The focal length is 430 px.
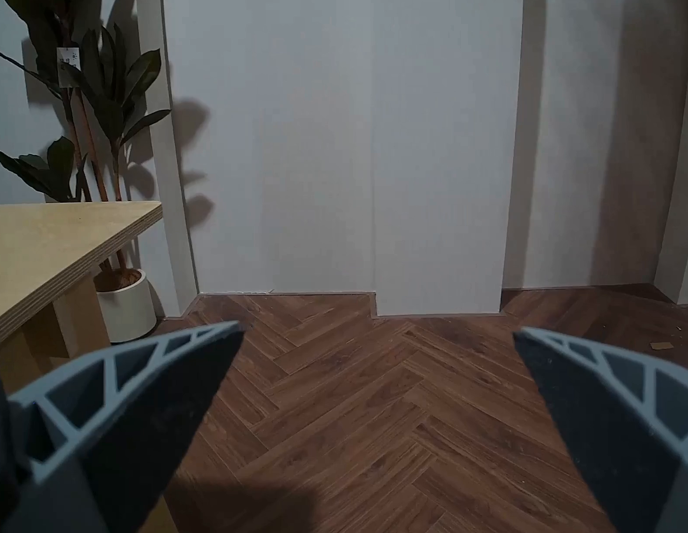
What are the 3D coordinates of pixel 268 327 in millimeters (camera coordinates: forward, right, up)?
(1658, -289, -238)

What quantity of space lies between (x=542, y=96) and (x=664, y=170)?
0.65 metres

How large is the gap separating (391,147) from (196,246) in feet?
3.16

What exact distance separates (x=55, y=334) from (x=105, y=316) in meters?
1.28

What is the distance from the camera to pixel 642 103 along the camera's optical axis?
1.48m

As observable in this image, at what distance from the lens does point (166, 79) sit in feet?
5.13

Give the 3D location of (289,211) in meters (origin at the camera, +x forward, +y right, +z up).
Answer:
(1.760, -0.232, 0.219)

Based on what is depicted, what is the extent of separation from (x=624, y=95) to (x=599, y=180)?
35.9 centimetres

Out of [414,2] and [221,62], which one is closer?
[414,2]

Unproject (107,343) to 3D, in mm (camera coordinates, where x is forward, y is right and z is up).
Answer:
(565, -313, -105)

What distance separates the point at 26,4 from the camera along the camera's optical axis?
1.07 meters

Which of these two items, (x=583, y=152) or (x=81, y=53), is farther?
(x=583, y=152)

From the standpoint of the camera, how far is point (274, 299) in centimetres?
185.8

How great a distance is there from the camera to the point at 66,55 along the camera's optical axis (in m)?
1.21

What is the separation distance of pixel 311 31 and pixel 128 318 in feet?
4.11

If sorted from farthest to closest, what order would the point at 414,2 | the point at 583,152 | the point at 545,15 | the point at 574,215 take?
1. the point at 574,215
2. the point at 583,152
3. the point at 545,15
4. the point at 414,2

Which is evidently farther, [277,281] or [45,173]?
[277,281]

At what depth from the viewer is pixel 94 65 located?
127.6cm

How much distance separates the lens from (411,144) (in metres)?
1.43

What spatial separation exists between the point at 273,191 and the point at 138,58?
692 mm

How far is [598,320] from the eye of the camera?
5.123 feet

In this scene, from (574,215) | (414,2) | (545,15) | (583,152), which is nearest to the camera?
(414,2)

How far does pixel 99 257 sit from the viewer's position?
424 mm
